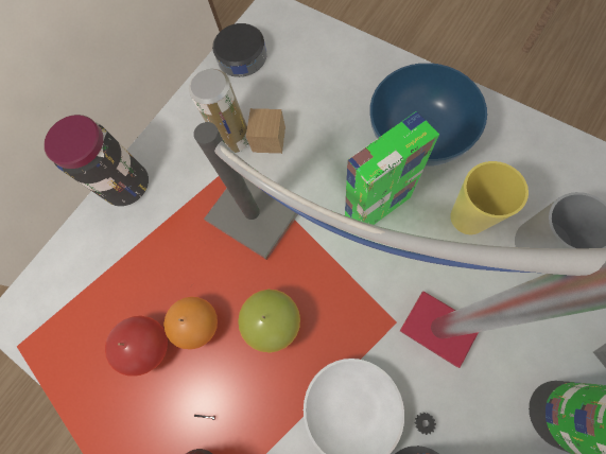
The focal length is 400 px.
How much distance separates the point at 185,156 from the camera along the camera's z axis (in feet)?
2.046

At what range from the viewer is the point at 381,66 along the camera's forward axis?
64.6cm

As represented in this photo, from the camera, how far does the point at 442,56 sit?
4.914 ft

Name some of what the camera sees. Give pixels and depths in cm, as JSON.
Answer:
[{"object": "mug", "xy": [573, 225], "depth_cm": 51.4}, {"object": "can", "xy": [220, 106], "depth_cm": 50.5}, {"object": "block", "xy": [265, 131], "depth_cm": 57.2}]

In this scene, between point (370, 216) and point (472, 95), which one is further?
point (472, 95)

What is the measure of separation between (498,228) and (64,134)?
57.6 centimetres

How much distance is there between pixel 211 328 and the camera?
0.496m

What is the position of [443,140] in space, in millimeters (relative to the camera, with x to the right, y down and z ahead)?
(207, -128, 590)

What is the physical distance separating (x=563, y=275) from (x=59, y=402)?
23.25 inches

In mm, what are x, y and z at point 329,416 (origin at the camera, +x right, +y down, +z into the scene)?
(32, 232, 487)

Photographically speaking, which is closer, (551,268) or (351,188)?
(551,268)

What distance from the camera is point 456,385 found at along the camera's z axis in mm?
490

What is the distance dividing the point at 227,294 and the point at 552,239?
0.407 m

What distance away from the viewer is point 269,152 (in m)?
0.611

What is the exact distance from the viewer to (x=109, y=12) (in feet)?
2.305

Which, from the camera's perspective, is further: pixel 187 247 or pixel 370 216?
pixel 187 247

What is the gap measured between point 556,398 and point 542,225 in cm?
19.0

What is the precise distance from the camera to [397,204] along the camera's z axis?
0.551m
